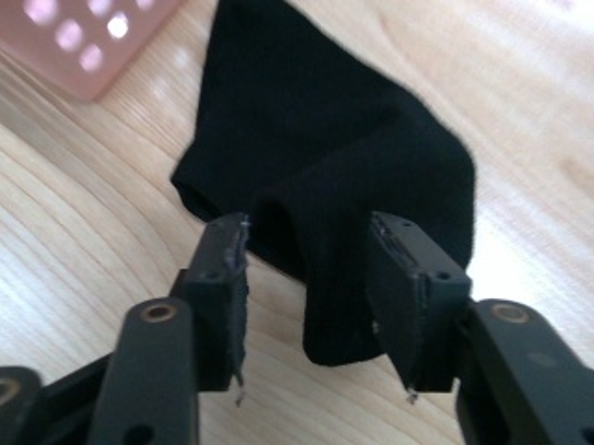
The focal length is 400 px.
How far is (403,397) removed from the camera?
15.4 cm

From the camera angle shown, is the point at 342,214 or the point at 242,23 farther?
the point at 242,23

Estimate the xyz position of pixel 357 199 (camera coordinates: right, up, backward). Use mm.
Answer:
(20, 8, -138)

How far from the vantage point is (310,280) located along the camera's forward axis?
0.13 meters

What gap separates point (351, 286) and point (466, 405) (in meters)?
0.07

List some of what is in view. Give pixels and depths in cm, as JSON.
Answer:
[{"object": "sock", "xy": [325, 139], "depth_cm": 15.7}]

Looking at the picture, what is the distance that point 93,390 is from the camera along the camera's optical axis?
0.205 feet

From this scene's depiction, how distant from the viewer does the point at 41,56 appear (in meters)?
0.12

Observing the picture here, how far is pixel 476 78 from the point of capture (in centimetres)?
16.4

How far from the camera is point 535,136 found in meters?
0.16

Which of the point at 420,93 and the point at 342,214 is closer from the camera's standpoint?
the point at 342,214

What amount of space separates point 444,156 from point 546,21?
7.6 centimetres

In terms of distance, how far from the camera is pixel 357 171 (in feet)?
0.46

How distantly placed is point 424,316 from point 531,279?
10.7 centimetres

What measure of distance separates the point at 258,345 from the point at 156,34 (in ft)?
0.44

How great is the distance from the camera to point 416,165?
0.14 meters

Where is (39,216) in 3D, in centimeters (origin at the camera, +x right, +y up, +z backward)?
(-10.5, 0.3, -15.7)
